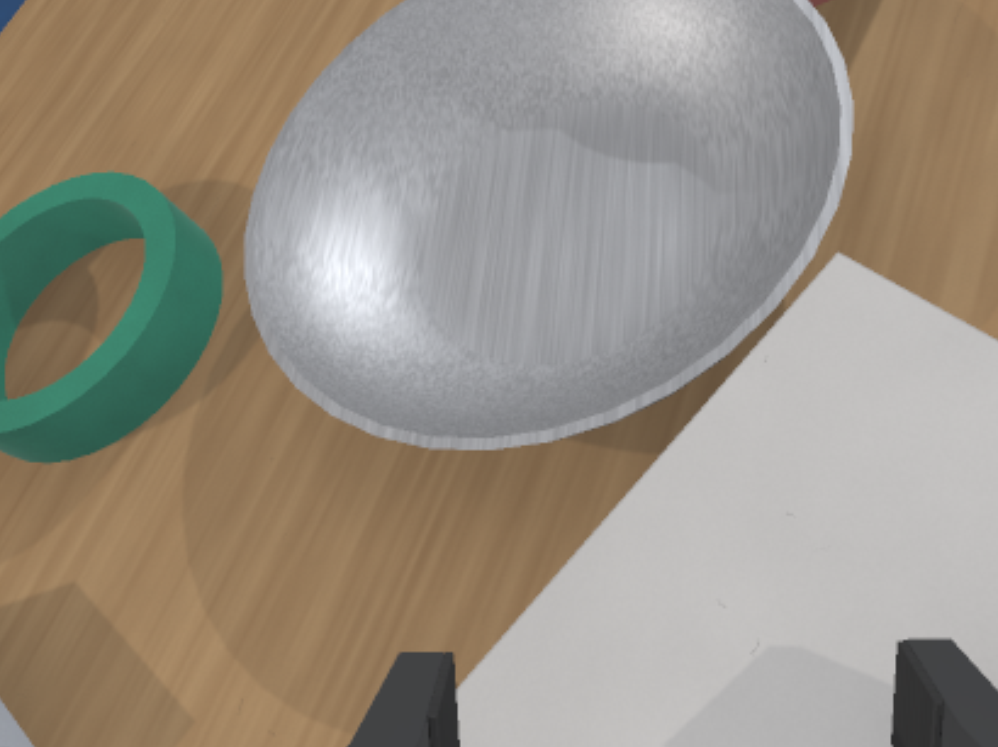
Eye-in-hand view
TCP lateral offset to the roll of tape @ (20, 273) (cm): left 21.4
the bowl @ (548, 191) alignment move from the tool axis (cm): left 2.5, then up 6.2
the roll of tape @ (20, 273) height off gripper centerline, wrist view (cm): up 3.1
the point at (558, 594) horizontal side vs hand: left
